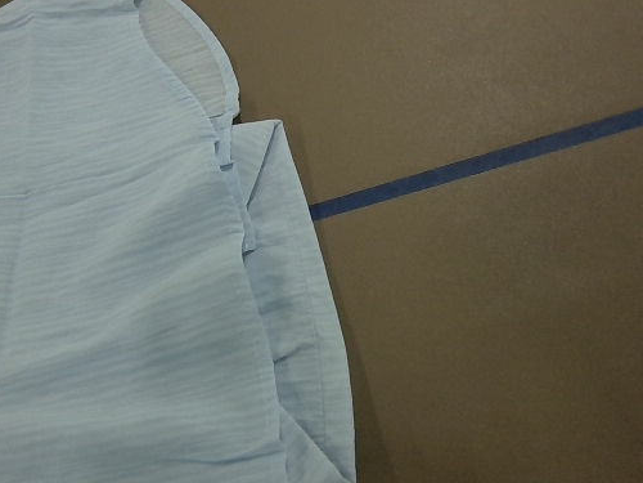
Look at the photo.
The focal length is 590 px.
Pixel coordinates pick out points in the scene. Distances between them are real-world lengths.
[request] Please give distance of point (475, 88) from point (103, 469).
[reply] 274 mm
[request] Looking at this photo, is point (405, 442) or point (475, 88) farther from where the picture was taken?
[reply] Point (475, 88)
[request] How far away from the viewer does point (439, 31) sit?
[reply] 351 mm
